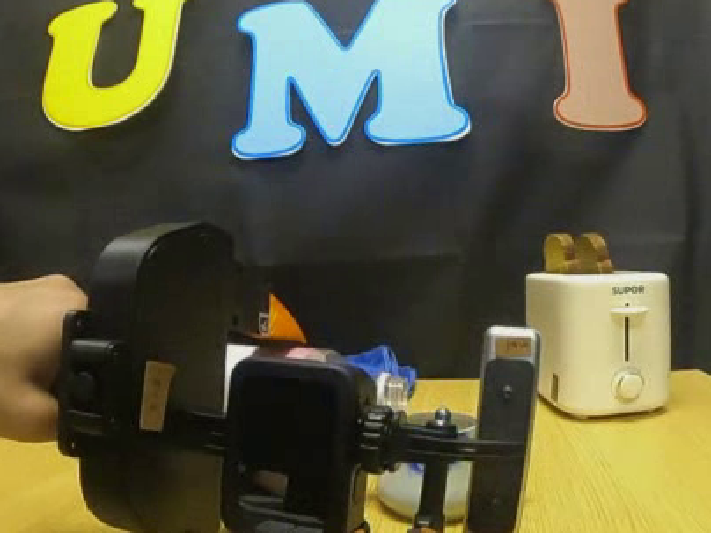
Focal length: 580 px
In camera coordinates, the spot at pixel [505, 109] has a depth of 75.7 centimetres.
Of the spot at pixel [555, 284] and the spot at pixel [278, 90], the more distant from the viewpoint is the spot at pixel [278, 90].
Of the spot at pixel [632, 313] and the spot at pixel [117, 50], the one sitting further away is the spot at pixel [117, 50].
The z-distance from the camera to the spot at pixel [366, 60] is 79.2 centimetres.
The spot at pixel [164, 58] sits 83.5 centimetres from the camera.
